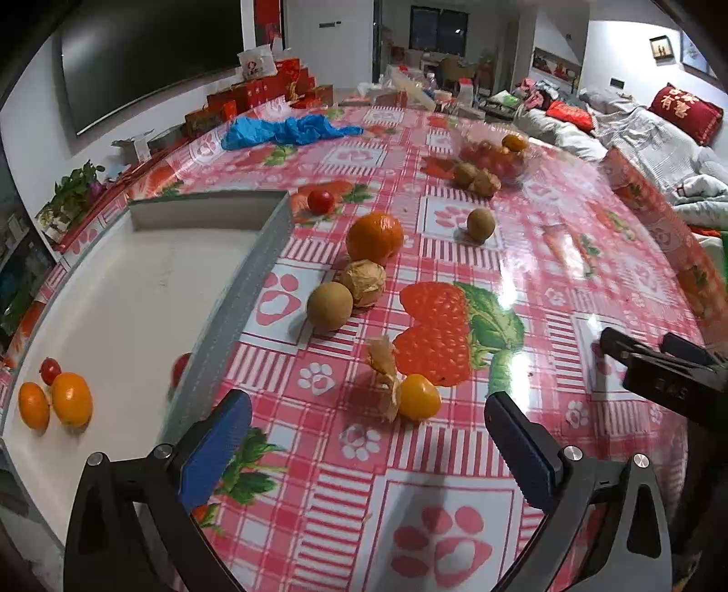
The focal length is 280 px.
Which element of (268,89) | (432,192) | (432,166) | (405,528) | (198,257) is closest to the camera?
(405,528)

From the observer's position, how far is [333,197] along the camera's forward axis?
0.237m

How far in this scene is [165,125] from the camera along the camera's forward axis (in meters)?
1.290

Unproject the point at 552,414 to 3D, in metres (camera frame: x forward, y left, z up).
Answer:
(0.128, -0.106, -0.059)

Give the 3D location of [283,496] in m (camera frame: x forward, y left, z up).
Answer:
(0.106, 0.039, -0.086)

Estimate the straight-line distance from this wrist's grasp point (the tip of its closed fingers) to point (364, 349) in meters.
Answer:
0.029

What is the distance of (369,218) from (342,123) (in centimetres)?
39.6

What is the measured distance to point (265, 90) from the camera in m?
1.504

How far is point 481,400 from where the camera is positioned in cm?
13.6

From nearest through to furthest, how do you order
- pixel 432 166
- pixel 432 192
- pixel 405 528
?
pixel 405 528 < pixel 432 192 < pixel 432 166

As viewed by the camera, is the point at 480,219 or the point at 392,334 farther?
the point at 480,219

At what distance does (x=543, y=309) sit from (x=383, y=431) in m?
0.142

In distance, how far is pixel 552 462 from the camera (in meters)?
0.060

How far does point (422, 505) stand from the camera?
105 mm

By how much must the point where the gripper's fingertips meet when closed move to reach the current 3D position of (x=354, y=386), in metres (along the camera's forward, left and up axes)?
(0.012, 0.006, -0.004)

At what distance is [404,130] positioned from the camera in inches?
16.25

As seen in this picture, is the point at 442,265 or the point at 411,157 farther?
the point at 411,157

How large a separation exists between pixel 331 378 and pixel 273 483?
0.208ft

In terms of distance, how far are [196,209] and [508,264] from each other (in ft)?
0.909

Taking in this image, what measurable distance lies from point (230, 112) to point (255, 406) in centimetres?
186.6

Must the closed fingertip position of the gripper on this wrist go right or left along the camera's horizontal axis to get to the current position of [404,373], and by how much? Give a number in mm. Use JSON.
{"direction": "right", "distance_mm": 20}

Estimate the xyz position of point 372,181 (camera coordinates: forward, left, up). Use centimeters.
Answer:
(27.7, -0.6, 13.9)

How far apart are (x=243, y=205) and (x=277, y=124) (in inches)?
11.50

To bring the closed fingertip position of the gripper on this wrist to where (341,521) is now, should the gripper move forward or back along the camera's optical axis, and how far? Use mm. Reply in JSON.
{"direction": "back", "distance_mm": 30}

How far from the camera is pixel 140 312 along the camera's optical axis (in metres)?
0.163

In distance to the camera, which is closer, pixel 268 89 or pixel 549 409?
pixel 549 409

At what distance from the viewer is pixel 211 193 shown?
0.203m
